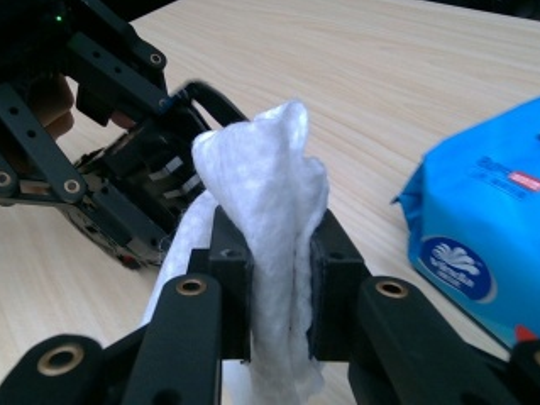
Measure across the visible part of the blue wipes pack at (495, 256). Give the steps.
Physical size ≈ 9.7 cm
Edge pixels: (495, 117), (495, 336)
Size in pixels = 336 - 117 = 219 px
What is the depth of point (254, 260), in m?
0.08
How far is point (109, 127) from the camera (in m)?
0.34
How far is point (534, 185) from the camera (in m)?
0.14
